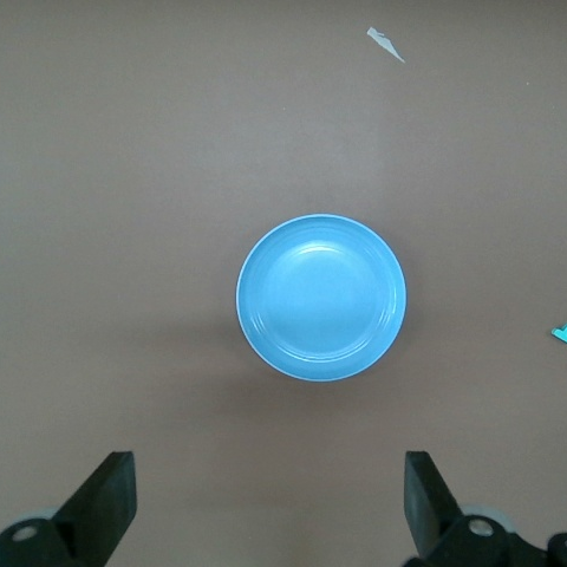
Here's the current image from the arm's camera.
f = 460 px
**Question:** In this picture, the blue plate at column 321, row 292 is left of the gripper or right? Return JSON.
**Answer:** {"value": "right"}

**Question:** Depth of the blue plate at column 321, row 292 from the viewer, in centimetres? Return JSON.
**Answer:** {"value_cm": 55.0}

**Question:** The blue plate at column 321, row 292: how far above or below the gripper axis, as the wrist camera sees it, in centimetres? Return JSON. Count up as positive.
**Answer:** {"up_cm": 2.4}

